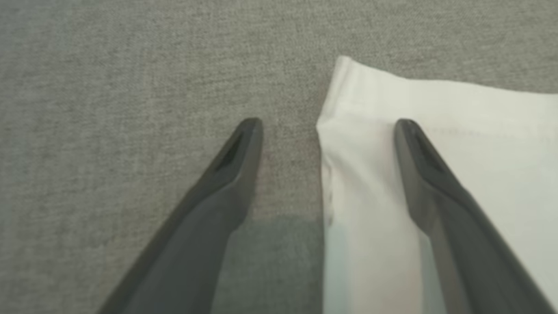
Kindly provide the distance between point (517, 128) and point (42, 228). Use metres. 0.135 metres
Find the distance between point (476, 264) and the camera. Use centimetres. 6.3 centimetres
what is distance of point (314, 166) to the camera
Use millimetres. 93 millimetres
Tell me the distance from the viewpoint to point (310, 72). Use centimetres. 10.3 centimetres
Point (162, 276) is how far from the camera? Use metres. 0.067 metres
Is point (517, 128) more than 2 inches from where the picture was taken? yep
